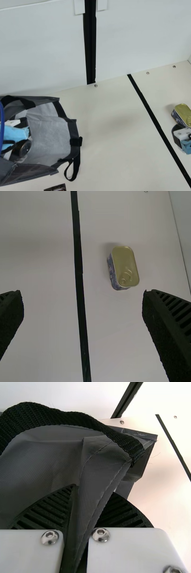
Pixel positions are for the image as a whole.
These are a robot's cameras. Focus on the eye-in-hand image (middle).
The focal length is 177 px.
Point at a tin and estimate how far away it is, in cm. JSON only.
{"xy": [124, 266], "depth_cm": 40.8}
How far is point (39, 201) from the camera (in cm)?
45.4
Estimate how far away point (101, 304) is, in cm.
42.1
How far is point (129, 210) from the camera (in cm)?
51.4
